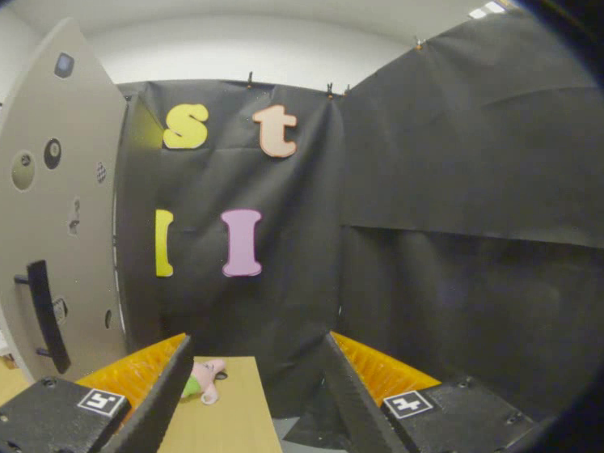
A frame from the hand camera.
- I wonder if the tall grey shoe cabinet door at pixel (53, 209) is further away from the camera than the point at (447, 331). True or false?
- false
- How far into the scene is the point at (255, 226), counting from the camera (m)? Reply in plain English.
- The point at (255, 226) lies at roughly 1.088 m from the camera.
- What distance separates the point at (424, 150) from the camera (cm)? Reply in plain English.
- The camera sees the point at (424, 150) at a depth of 72.3 cm.
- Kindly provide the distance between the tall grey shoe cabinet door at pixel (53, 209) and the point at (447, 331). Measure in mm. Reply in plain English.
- The tall grey shoe cabinet door at pixel (53, 209) and the point at (447, 331) are 954 mm apart.
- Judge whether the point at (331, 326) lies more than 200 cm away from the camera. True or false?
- false
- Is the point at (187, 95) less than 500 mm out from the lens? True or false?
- false
